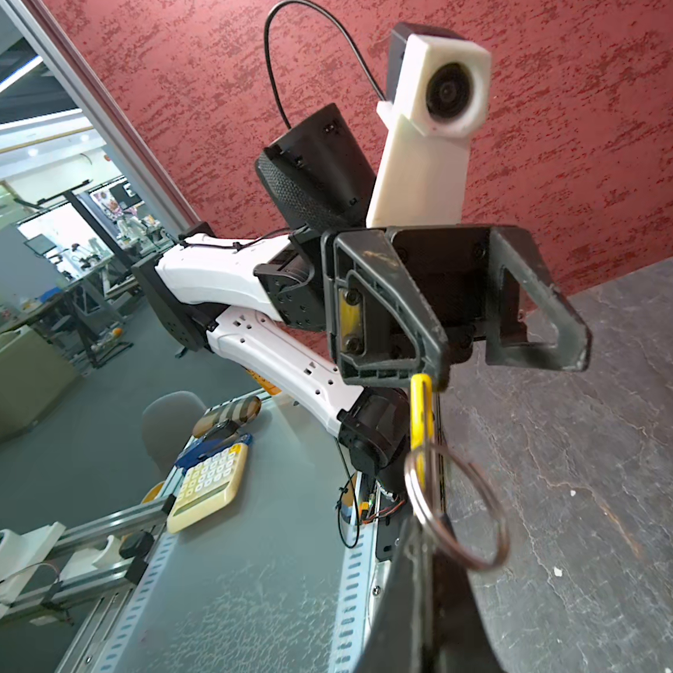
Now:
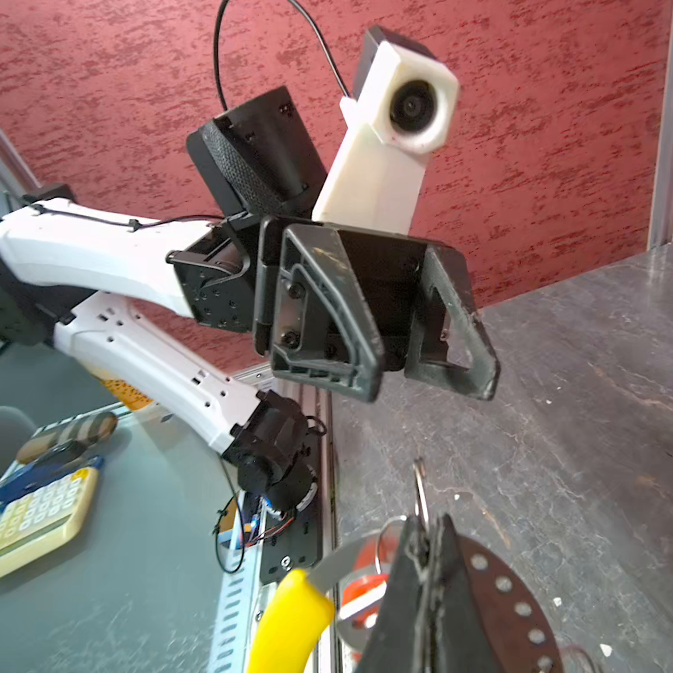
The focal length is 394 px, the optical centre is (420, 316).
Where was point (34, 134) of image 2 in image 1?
[184, 165]
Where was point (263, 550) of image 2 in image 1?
[378, 528]
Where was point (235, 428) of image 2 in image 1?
[341, 414]
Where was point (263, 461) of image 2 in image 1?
[369, 445]
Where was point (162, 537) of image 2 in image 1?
[296, 508]
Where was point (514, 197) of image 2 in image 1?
[633, 154]
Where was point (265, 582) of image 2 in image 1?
[380, 559]
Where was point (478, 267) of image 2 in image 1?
[591, 240]
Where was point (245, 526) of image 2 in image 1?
[363, 505]
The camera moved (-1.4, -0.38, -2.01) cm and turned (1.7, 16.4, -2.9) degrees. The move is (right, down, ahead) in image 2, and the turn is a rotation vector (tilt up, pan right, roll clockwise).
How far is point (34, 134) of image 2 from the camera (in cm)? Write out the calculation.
In image 1: (184, 165)
Lens distortion: small, but non-square pixels can throw off triangulation
Depth ≈ 53.2 cm
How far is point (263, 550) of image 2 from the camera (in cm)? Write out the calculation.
In image 1: (378, 528)
Lens distortion: small, but non-square pixels can throw off triangulation
Depth ≈ 46.8 cm
